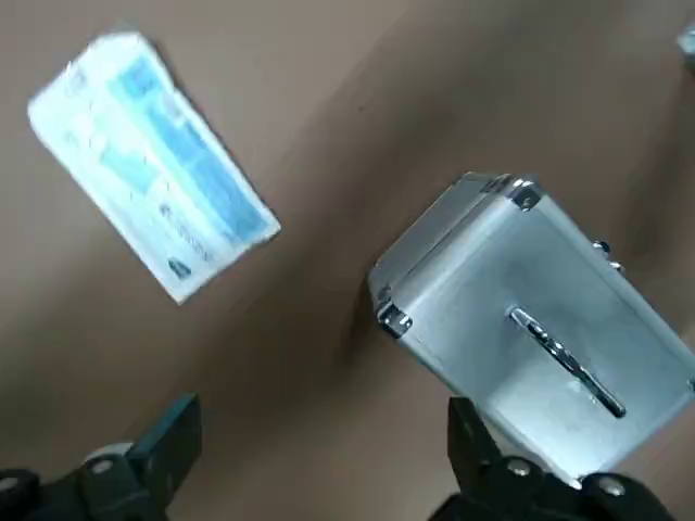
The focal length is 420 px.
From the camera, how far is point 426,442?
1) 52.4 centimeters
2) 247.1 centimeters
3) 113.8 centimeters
1
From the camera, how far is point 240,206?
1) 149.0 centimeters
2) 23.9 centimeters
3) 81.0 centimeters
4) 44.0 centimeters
4
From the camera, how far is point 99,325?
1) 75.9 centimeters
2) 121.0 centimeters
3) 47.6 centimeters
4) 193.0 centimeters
3
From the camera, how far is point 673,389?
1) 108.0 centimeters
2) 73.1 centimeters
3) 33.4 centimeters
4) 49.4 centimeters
3
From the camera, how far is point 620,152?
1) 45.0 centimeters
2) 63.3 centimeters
1
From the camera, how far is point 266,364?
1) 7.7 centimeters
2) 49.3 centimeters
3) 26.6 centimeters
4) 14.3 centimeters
2
